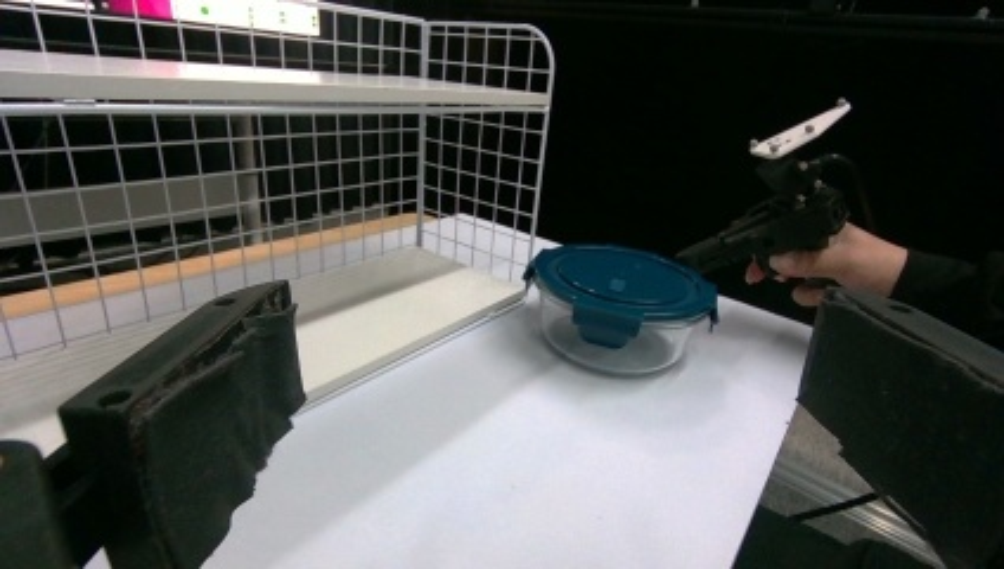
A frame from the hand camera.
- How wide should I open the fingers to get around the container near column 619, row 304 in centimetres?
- 13.9 cm
